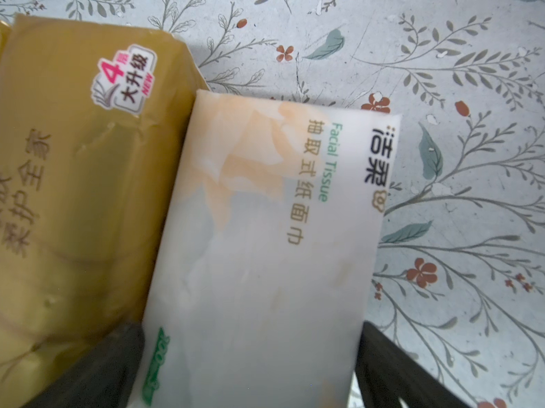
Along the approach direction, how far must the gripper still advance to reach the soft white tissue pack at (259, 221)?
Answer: 1.5 centimetres
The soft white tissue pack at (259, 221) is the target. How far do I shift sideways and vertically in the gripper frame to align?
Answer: 0.3 centimetres right and 4.2 centimetres up
